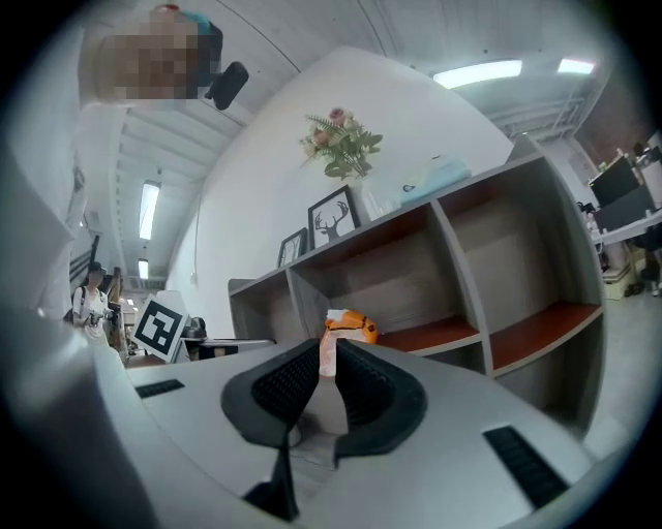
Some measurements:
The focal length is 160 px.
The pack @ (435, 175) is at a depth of 20.7 centimetres.
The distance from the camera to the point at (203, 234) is 116.2 centimetres.
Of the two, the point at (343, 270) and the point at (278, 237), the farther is the point at (278, 237).
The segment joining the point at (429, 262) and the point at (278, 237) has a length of 51.0 centimetres.
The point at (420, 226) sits 29.9 centimetres from the camera.
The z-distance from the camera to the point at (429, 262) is 31.4 centimetres.
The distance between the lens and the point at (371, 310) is 36.8 centimetres.
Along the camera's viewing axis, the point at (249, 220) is 72.6 centimetres out.
